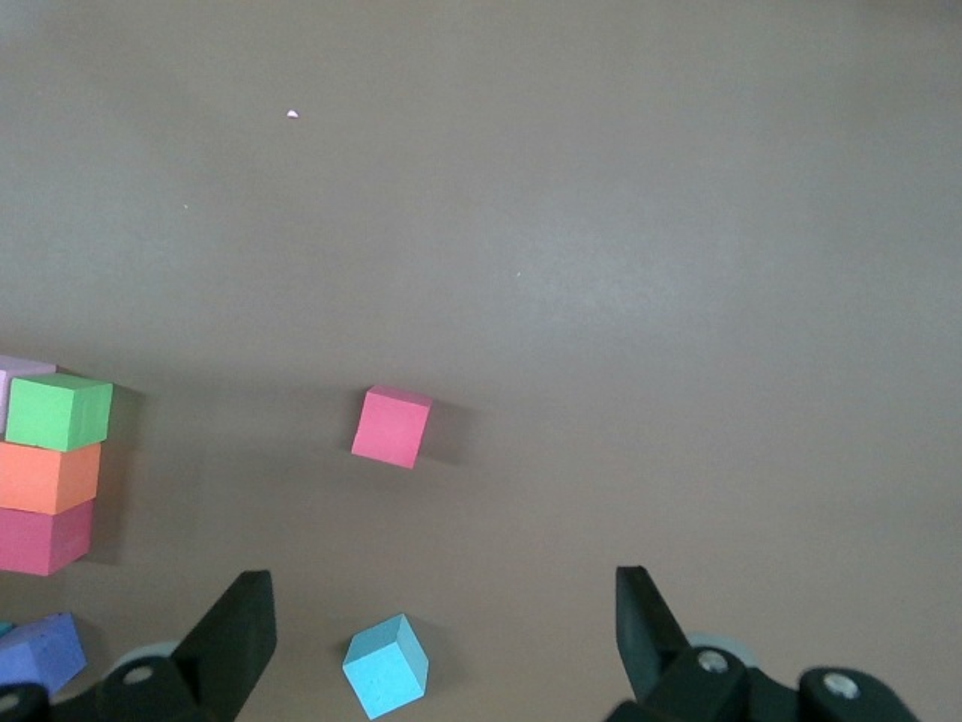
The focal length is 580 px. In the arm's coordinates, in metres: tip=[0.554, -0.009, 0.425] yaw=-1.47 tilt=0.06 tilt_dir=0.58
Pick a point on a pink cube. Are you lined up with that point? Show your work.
Pink cube: pixel (393, 424)
Where the gripper would land: (481, 395)
Offset right in the image ≈ -0.080 m
Offset up in the image ≈ -0.019 m
Image right, in the arm's axes = (cos(yaw), sin(yaw)) = (cos(-1.47), sin(-1.47)) = (0.101, -0.995)
Image up, in the arm's axes = (-sin(yaw), cos(yaw)) = (0.995, 0.101)
Move = offset right × image right + offset up × image up = -0.080 × (0.101, -0.995) + (-0.019) × (0.995, 0.101) = (-0.027, 0.078) m
Goal = tip + move = (0.554, -0.009) + (-0.027, 0.078) = (0.527, 0.069) m
Distance to move = √((-0.027)² + 0.078²) = 0.083 m
Lined up (within 0.02 m)? 0.083 ≥ 0.02, so no
